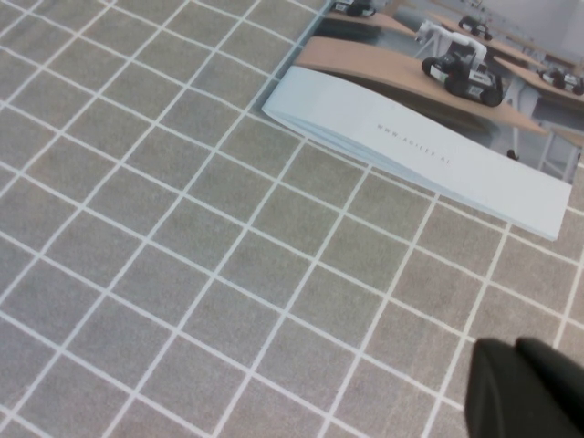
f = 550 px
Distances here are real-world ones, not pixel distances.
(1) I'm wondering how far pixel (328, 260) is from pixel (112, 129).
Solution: 170 mm
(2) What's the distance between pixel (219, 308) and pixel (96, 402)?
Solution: 80 mm
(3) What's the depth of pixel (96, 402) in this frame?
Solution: 293 mm
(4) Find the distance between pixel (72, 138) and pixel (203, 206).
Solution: 101 mm
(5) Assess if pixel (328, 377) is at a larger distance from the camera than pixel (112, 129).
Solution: Nope
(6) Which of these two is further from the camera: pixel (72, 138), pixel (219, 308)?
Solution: Pixel (72, 138)
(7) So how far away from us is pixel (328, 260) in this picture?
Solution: 337 mm
